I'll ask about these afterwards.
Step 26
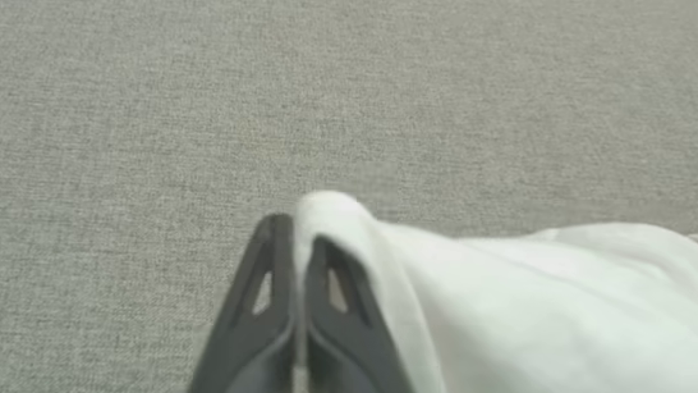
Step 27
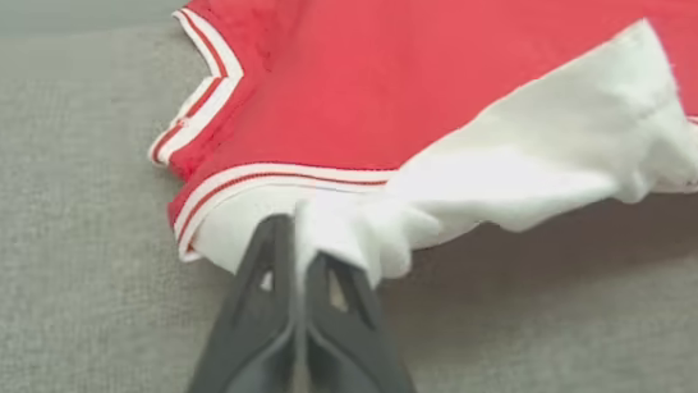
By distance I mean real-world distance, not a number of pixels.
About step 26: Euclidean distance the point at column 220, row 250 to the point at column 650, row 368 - 5 inches
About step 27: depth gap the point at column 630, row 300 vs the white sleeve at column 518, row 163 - 2 inches
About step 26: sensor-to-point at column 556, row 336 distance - 4 inches
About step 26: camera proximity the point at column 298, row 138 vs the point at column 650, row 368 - the point at column 650, row 368
